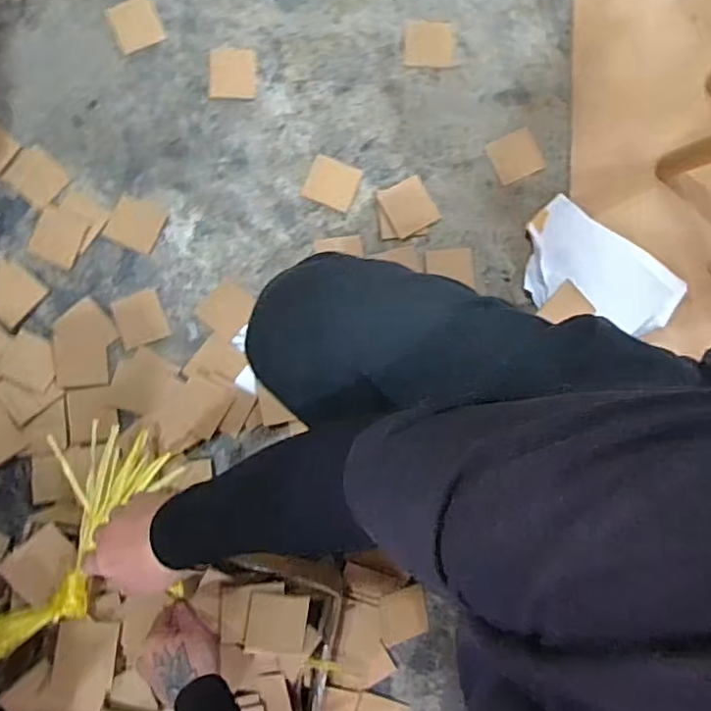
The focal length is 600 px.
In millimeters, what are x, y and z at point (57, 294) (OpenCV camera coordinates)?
(-403, -82, 812)

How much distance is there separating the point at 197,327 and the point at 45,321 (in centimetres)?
20.1

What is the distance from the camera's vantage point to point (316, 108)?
0.845m

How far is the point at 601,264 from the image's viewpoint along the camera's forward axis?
2.732 ft

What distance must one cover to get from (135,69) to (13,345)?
412 millimetres

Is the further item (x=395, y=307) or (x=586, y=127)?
(x=586, y=127)

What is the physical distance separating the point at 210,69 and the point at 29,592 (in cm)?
70.3

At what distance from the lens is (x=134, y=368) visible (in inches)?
31.83

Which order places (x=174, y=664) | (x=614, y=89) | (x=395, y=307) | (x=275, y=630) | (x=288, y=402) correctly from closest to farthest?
(x=395, y=307)
(x=288, y=402)
(x=174, y=664)
(x=275, y=630)
(x=614, y=89)

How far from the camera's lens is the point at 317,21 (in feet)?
2.800

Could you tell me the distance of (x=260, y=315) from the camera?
1.518 ft

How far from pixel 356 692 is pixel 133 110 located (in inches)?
33.33

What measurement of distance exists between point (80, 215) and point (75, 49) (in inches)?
9.29

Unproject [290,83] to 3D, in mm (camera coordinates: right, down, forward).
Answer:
(-91, -380, 847)

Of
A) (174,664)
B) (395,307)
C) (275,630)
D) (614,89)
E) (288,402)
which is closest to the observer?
(395,307)

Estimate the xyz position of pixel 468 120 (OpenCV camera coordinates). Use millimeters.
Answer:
(159, -331, 849)

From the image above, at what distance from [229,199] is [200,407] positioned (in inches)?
11.37

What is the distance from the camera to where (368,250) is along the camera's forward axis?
32.33 inches

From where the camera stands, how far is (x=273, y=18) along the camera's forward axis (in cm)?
85.0

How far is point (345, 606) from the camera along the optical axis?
2.527 feet

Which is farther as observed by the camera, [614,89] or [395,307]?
[614,89]

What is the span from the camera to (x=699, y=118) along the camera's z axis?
86.8cm

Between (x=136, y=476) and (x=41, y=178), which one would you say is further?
(x=41, y=178)
